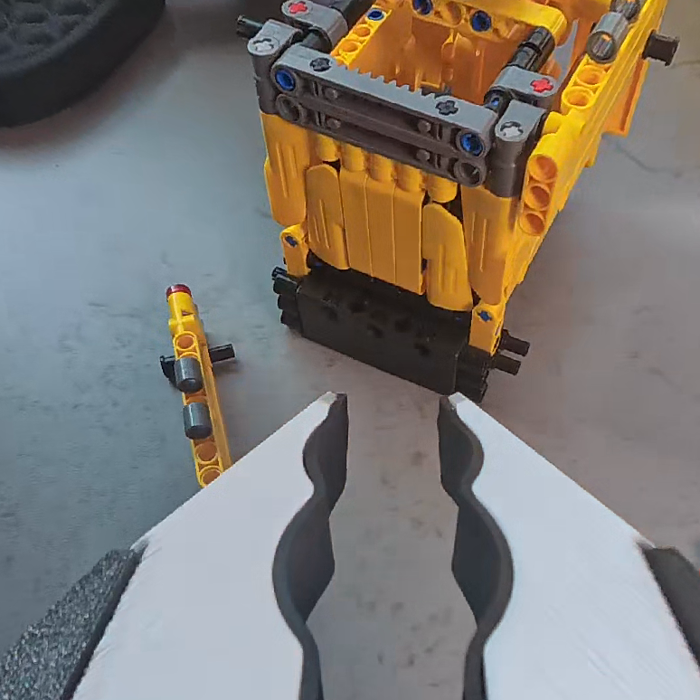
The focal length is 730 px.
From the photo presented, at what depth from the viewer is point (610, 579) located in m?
0.084

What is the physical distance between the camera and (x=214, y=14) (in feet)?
1.226

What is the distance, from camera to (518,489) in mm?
102

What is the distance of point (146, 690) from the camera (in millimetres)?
72

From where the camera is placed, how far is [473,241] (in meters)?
0.190

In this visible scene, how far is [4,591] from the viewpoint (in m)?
0.211
